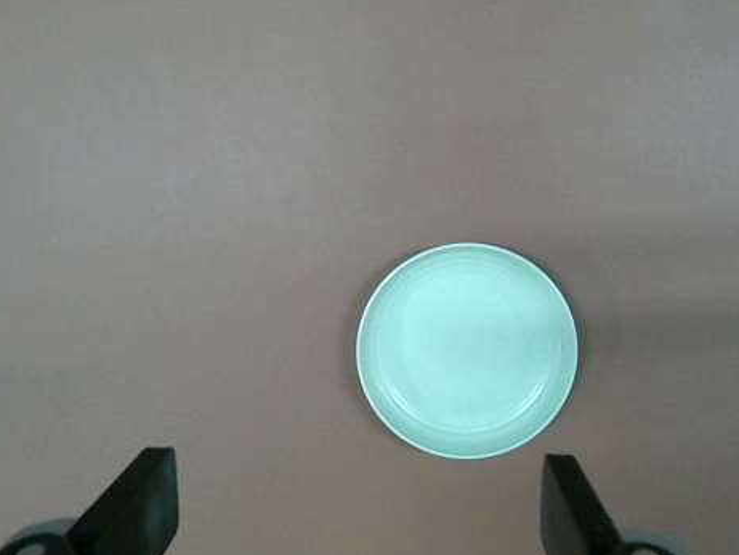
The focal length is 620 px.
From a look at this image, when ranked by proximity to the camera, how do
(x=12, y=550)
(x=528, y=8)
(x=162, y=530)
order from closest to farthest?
1. (x=12, y=550)
2. (x=162, y=530)
3. (x=528, y=8)

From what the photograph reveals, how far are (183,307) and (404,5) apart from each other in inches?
13.66

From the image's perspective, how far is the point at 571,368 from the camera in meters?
0.55

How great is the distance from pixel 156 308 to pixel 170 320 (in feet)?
0.06

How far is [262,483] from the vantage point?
61.9 cm

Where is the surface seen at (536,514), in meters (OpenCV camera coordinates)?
(0.162, 0.229, 0.604)

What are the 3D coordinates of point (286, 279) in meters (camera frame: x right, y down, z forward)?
(-0.078, 0.002, 0.590)

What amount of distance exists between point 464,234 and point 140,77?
332 mm

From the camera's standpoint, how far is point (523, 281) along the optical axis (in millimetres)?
566

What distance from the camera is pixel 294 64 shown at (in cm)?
56.2

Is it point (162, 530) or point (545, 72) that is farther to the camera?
point (545, 72)

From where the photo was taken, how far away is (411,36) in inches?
21.68

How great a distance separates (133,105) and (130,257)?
14.2 centimetres

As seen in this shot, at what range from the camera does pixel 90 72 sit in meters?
0.58

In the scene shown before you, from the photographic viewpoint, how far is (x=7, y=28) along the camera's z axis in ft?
1.89

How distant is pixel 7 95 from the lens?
1.917 feet

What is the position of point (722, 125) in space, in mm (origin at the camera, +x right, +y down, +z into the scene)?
(321, -138, 541)

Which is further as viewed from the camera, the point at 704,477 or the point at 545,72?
the point at 704,477

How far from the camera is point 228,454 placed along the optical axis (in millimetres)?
618

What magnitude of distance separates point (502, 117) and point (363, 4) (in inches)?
6.40

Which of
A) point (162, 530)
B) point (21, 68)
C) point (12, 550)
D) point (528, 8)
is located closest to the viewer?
point (12, 550)

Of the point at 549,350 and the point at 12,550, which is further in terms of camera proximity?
the point at 549,350

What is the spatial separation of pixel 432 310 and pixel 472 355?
0.186 feet
